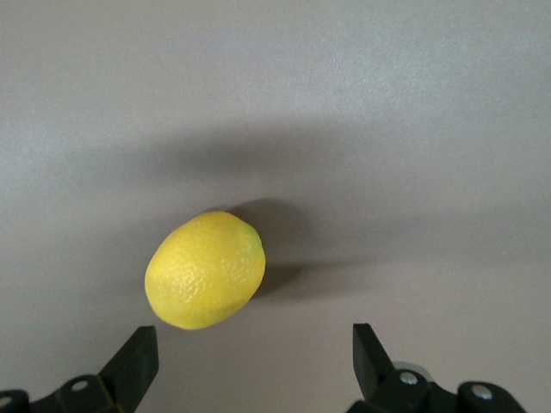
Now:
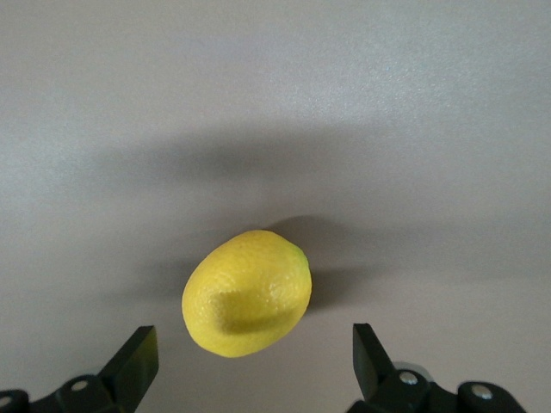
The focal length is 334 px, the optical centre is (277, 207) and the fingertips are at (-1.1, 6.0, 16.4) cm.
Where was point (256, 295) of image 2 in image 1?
[209, 269]
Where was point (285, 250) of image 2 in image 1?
[238, 229]
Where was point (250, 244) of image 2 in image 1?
[205, 223]
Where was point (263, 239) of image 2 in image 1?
[217, 219]
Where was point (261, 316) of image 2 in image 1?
[213, 288]
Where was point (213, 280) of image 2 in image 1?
[170, 256]
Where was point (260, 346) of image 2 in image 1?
[216, 318]
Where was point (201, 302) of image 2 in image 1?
[160, 277]
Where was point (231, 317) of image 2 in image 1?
[186, 289]
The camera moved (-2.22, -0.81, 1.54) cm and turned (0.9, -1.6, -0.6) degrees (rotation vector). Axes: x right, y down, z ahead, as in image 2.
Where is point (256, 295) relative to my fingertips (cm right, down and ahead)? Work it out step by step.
Same point in image 1: (209, 269)
Lens distortion: small
Corrected for the turn = (209, 269) rotated by (-0.9, 1.6, 0.6) degrees = (218, 273)
Shift in x = 218 - 256 = -38 px
Pixels from centre = 218 - 277 = -59 px
Depth = (focal length * move right - pixels from centre * move ahead) / shift = (334 * (-2.22) - (-59) * 1.54) / (-38) = (-741.48 - (-90.86)) / (-38) = -650.62 / (-38) = 17.1 cm
Right of the camera = (x - centre x) * depth / focal length = (256 - 277) * 17.1 / 334 = -1.1 cm
Down from the camera = (y - centre y) * depth / focal length = (295 - 207) * 17.1 / 334 = 4.5 cm
Offset = (right, down, depth) - fingertips = (-1.1, 4.5, 17.1) - (-1.1, 6.0, 16.4) = (0.0, -1.5, 0.7) cm
Would the fingertips close on that exact spot? maybe
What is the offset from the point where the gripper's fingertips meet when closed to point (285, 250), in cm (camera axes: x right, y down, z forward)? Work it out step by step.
Same point in image 1: (238, 229)
Lens distortion: small
Corrected for the turn = (238, 229) rotated by (-0.9, 1.6, 0.6) degrees = (247, 234)
Shift in x = 247 - 285 = -38 px
Pixels from centre = 247 - 277 = -30 px
Depth = (focal length * move right - pixels from centre * move ahead) / shift = (334 * (-2.22) - (-30) * 1.54) / (-38) = (-741.48 - (-46.2)) / (-38) = -695.28 / (-38) = 18.3 cm
Right of the camera = (x - centre x) * depth / focal length = (285 - 277) * 18.3 / 334 = 0.4 cm
Down from the camera = (y - centre y) * depth / focal length = (250 - 207) * 18.3 / 334 = 2.4 cm
Offset = (right, down, depth) - fingertips = (0.4, 2.4, 18.3) - (-1.1, 6.0, 16.4) = (1.5, -3.6, 1.9) cm
Would the fingertips close on that exact spot? no
